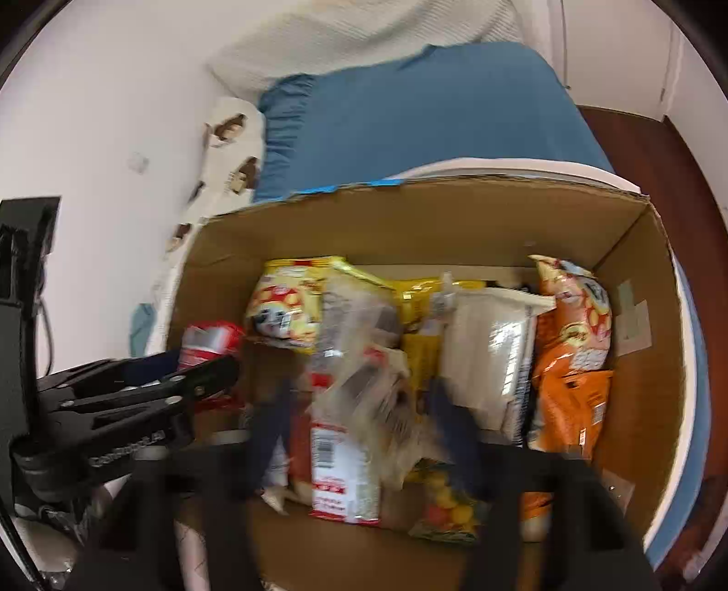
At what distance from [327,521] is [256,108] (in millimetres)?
1419

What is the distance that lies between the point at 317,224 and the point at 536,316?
5.67 inches

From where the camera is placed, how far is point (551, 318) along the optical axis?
0.146m

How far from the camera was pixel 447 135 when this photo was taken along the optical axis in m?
0.674

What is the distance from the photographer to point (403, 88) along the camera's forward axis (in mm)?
793

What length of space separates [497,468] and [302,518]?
19.6 centimetres

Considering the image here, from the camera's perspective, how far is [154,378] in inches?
5.46

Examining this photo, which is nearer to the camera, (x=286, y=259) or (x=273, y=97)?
(x=286, y=259)

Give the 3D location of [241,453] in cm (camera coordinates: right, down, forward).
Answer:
(-3.7, 4.7, 6.9)

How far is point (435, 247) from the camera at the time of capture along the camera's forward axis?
0.627ft

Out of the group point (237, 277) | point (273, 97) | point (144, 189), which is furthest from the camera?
point (273, 97)

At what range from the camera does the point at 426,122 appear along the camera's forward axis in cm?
71.5

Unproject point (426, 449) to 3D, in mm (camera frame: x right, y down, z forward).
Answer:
(37, 91, 148)

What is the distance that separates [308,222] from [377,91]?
0.961 metres

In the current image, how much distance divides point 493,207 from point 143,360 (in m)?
0.228

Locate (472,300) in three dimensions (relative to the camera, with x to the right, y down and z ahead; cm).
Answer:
(5.9, 0.2, 14.6)

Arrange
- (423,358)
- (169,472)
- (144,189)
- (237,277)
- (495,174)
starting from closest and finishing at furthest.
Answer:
(169,472), (495,174), (423,358), (237,277), (144,189)

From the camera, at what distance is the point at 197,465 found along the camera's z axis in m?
0.060

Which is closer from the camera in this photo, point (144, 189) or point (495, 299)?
point (495, 299)

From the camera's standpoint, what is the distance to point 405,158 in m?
0.709

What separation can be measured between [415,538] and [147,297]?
42.46 inches

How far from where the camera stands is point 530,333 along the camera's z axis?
0.410ft

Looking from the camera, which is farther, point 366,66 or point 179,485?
point 366,66
